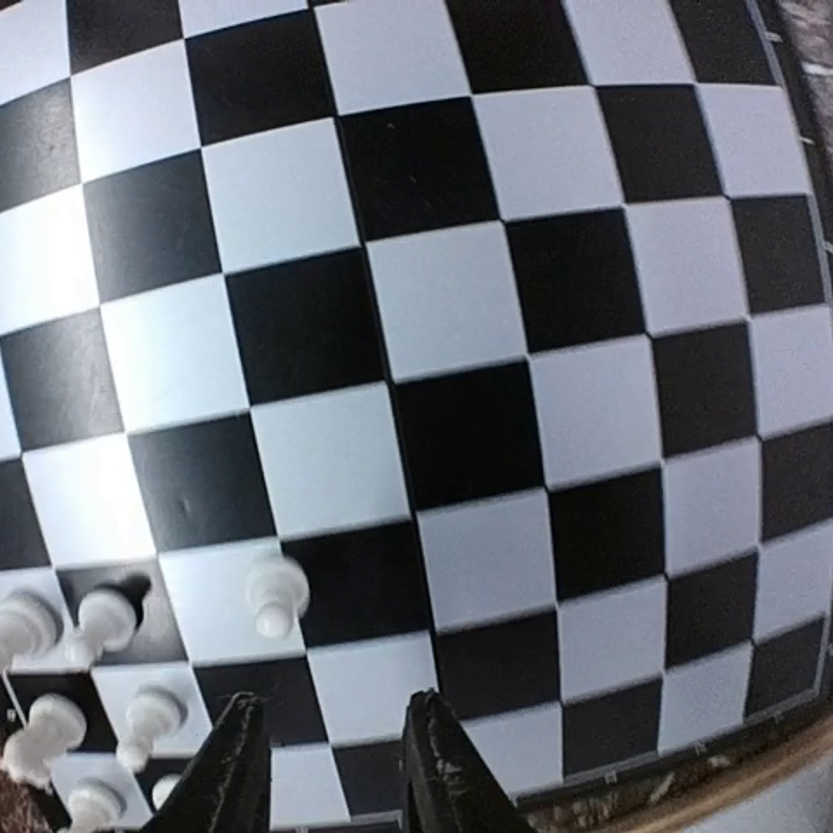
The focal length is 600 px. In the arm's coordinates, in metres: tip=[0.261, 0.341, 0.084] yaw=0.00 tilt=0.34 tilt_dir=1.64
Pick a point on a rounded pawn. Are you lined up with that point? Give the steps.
Rounded pawn: pixel (275, 580)
Where the gripper would land: (341, 609)
Gap right in the image ≈ -0.016 m
Gap up in the image ≈ 0.008 m
Image right, in the arm's axes = (cos(yaw), sin(yaw)) = (cos(0.00), sin(0.00)) = (1.000, 0.000)
Image up, in the arm's axes = (-sin(yaw), cos(yaw)) = (0.000, 1.000)
Move = gap right * image right + gap up * image up = -0.016 * (1.000, 0.000) + 0.008 * (0.000, 1.000) = (-0.016, 0.008) m
New position = tip + move = (0.261, 0.341) + (-0.016, 0.008) = (0.245, 0.349) m
Distance to move = sqrt((-0.016)^2 + 0.008^2) = 0.018 m
Lined up (within 0.02 m)? 0.018 < 0.02, so yes
